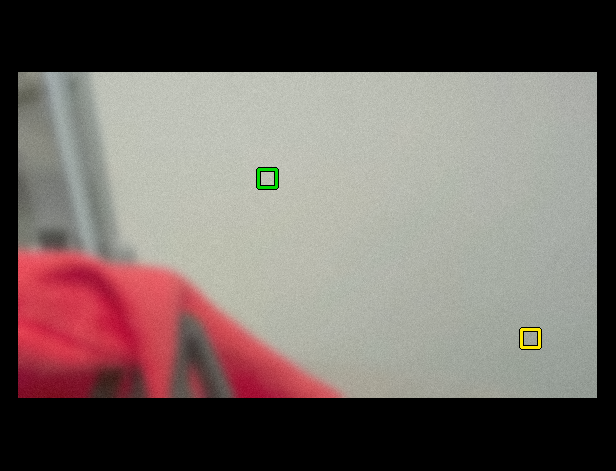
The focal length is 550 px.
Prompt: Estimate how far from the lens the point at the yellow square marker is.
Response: 61.4cm

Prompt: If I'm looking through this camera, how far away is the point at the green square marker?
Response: 65.5cm

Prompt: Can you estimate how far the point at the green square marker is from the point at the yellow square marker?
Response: 32.2cm

